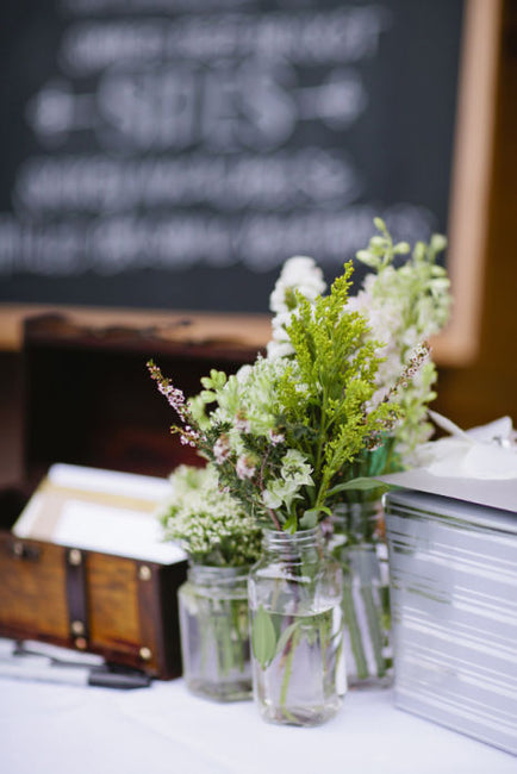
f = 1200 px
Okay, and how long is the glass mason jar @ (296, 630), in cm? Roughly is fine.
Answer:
13 centimeters end to end.
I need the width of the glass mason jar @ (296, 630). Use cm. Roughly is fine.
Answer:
Around 6 centimeters, I'd say.
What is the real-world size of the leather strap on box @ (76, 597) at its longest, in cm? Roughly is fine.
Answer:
It's 8 centimeters long.
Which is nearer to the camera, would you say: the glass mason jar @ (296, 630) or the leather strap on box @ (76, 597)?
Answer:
That would be the glass mason jar.
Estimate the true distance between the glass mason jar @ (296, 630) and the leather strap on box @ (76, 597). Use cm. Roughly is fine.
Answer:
It comes to 24 centimeters.
